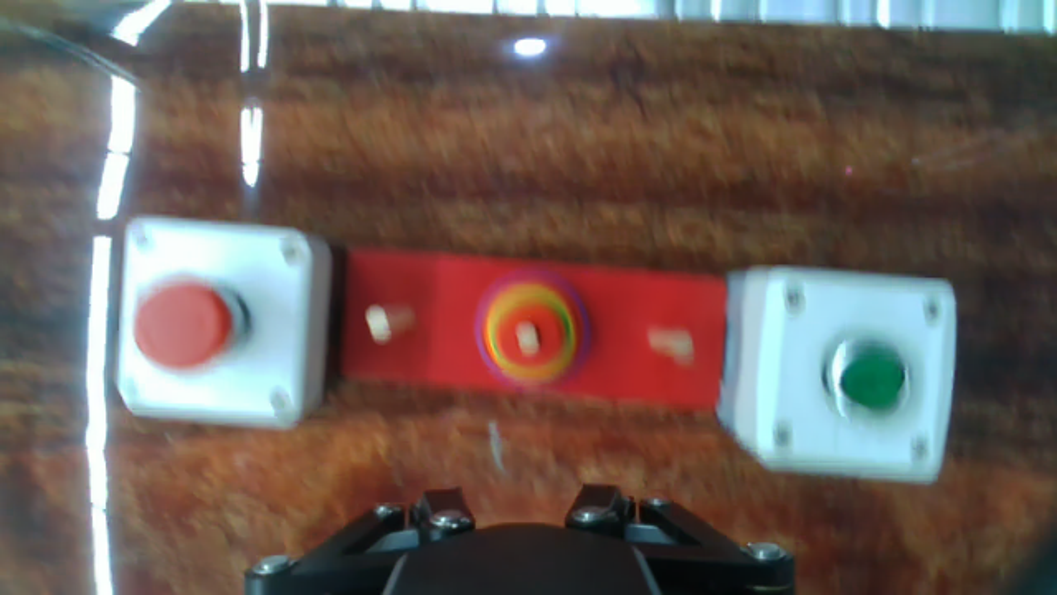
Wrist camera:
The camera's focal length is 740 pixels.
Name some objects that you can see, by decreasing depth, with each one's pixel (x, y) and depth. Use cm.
1. red wooden peg board: [445, 291], 35.1 cm
2. colorful stacking ring: [530, 328], 29.5 cm
3. white box with green button: [826, 372], 28.3 cm
4. white box with red button: [222, 323], 26.7 cm

